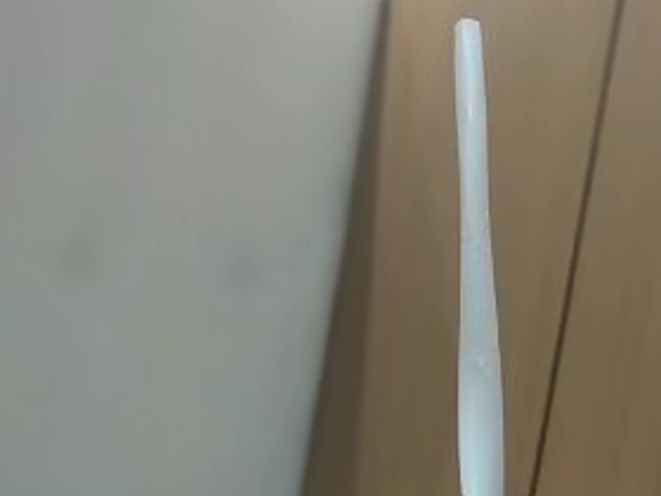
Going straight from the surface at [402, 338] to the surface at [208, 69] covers 30.6 cm.
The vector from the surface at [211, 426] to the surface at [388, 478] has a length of 19.9 cm.
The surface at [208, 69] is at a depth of 88.8 cm.
